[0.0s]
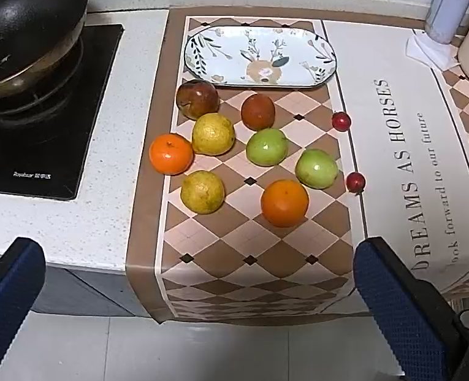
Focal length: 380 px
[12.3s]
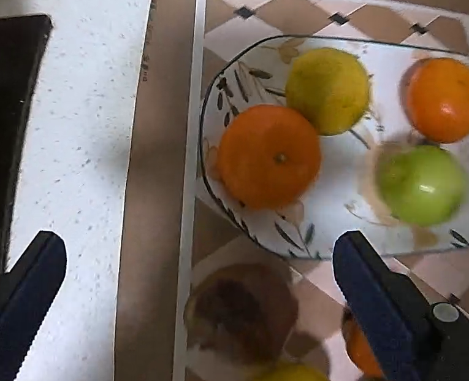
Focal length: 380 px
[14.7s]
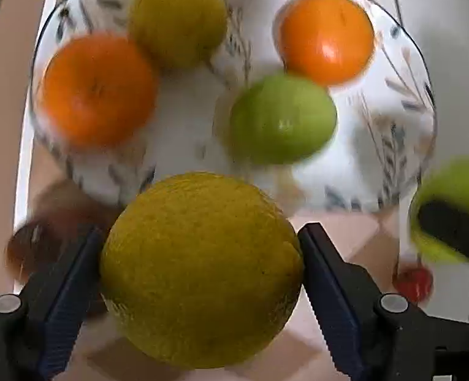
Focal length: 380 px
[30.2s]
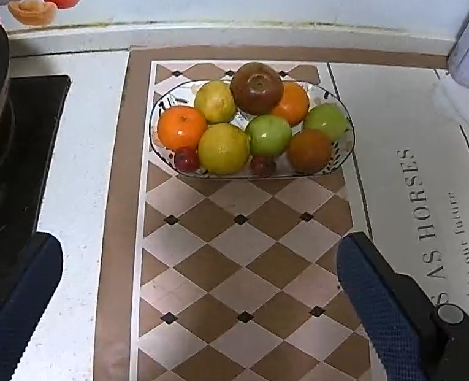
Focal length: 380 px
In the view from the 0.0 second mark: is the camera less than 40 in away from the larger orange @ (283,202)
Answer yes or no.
Yes.
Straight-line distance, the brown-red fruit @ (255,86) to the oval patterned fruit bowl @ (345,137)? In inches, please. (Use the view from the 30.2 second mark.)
6.1
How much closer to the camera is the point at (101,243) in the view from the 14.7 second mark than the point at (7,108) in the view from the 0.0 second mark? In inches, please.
16.3
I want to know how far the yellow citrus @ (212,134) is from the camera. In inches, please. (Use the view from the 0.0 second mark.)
20.9
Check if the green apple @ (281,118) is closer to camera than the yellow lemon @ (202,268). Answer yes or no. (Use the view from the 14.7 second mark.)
No.
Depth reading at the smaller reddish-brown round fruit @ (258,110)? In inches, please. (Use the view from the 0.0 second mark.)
21.8
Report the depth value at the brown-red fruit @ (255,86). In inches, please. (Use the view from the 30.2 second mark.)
17.0
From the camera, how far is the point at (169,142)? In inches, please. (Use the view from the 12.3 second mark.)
10.5
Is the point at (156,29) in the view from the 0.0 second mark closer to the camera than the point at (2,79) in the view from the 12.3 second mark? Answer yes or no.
No.
